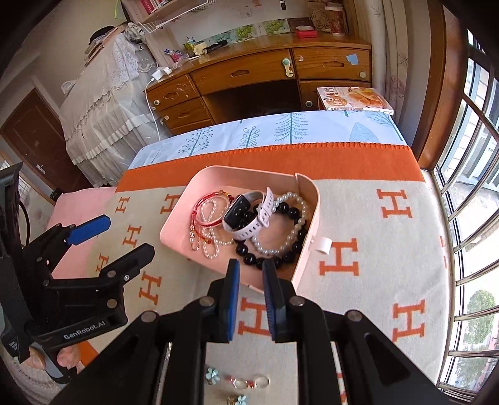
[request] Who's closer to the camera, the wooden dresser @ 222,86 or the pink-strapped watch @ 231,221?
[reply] The pink-strapped watch is nearer the lens.
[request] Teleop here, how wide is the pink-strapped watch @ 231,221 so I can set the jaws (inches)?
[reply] Somewhere near 2.7 inches.
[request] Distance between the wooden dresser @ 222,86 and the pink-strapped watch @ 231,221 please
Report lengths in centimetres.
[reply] About 84.1 centimetres apart.
